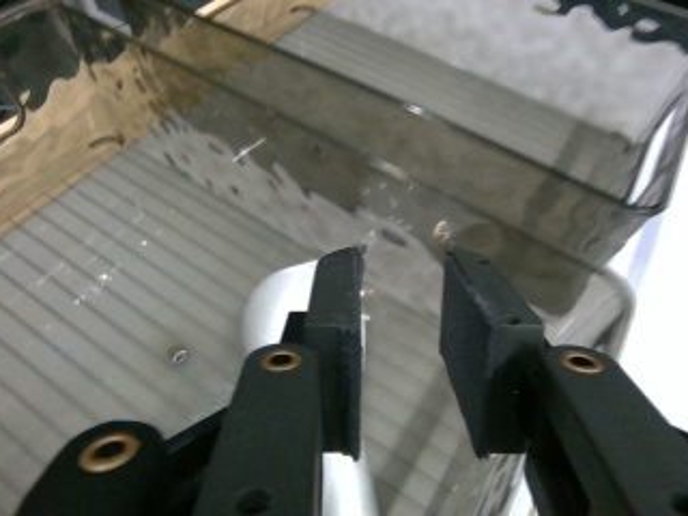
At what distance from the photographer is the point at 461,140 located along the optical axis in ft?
0.561

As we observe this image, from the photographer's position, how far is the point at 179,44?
0.225m

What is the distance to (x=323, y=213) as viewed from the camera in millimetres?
201

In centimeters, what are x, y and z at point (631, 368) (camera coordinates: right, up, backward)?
(12.6, -4.9, -20.0)

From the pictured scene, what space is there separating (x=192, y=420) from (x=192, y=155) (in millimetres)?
125

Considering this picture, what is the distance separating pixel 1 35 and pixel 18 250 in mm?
92

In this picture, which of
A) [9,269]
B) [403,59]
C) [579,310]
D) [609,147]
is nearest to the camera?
[579,310]

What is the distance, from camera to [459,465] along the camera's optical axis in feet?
0.571

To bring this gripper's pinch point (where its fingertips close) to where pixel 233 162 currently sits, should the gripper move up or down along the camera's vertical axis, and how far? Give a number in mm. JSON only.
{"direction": "up", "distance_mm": 51}

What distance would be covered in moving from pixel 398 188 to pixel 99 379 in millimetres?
139

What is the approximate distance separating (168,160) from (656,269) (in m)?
0.259

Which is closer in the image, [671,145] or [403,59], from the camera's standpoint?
[671,145]

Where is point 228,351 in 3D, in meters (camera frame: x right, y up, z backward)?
(-0.047, -0.039, -0.195)

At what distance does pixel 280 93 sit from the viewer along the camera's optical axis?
207mm

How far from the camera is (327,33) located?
0.332 m

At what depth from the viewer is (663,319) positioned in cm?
21.5

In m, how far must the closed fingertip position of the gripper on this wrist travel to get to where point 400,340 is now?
0.093

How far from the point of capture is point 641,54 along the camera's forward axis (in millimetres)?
247

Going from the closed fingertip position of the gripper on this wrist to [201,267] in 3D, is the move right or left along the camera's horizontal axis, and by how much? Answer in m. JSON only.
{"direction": "left", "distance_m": 0.079}

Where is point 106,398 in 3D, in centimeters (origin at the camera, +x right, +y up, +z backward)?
(-9.2, -5.5, -18.3)

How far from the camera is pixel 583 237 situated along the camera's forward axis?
0.553ft

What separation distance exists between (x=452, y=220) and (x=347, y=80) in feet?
0.238

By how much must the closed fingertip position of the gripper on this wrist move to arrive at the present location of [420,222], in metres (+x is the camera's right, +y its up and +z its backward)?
(0.014, 0.020, -0.055)

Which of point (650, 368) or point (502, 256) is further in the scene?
point (650, 368)

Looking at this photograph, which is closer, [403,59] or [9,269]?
[9,269]

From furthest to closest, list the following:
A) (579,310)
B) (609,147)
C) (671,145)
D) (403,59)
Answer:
(403,59), (609,147), (671,145), (579,310)
